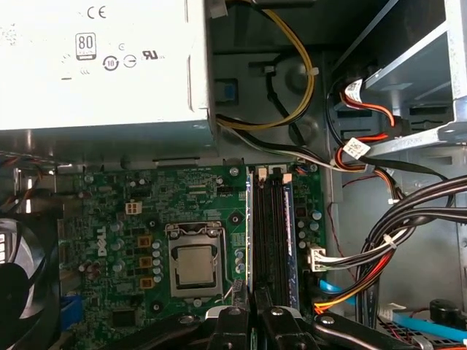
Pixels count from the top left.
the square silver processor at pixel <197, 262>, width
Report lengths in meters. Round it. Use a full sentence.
The square silver processor at pixel <197, 262> measures 0.05 meters across.
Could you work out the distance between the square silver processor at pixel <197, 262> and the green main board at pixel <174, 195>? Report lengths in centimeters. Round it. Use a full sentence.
Going straight from the square silver processor at pixel <197, 262> to the green main board at pixel <174, 195> covers 6 centimeters.
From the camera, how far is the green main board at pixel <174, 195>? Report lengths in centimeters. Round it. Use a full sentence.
The green main board at pixel <174, 195> appears at a camera distance of 26 centimeters.
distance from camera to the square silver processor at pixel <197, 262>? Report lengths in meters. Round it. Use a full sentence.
The depth of the square silver processor at pixel <197, 262> is 0.26 meters.
